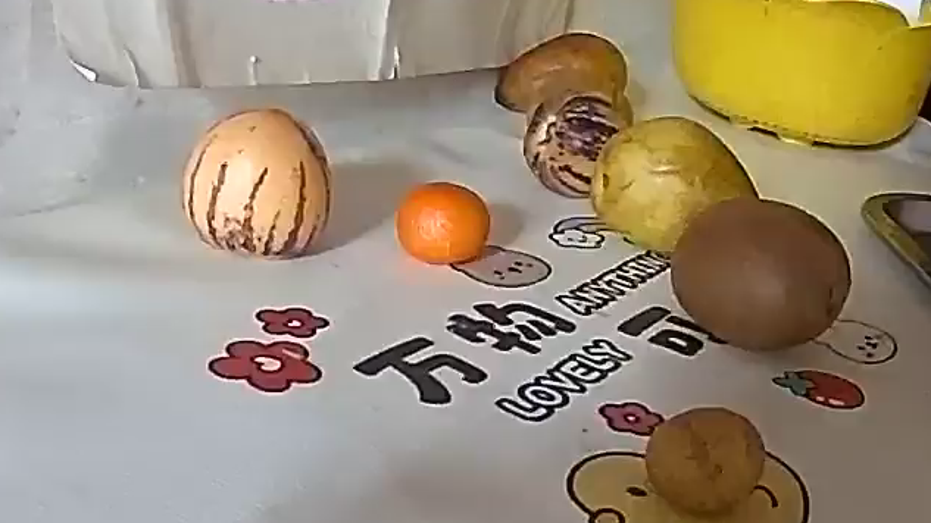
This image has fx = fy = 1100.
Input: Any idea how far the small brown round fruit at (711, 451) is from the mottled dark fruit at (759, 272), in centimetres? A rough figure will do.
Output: 10 cm
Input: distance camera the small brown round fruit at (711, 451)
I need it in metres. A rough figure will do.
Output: 0.26 m
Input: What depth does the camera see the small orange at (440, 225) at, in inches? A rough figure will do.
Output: 15 in
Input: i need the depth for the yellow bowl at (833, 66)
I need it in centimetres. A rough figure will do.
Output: 60 cm
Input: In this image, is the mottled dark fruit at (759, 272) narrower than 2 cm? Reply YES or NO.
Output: NO
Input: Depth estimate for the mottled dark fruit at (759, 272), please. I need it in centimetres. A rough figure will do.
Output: 35 cm
